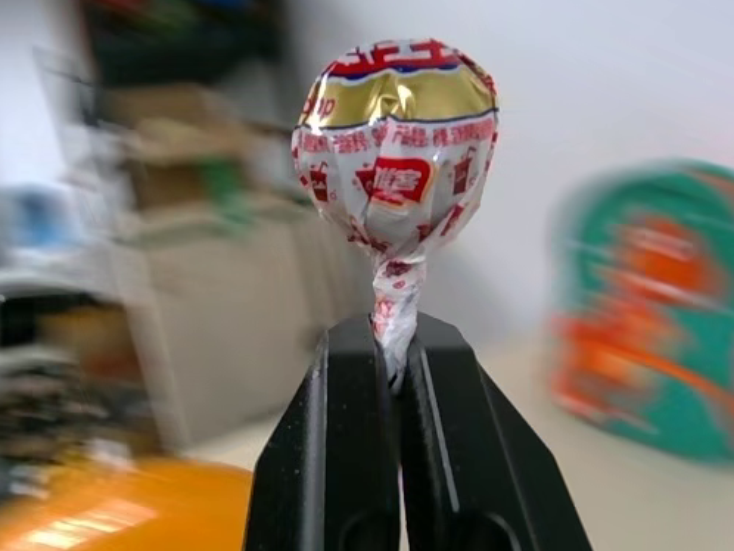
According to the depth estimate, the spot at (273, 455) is 7 centimeters from the camera.
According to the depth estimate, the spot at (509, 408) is 7 centimeters from the camera.
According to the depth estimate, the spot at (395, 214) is 8 centimeters from the camera.
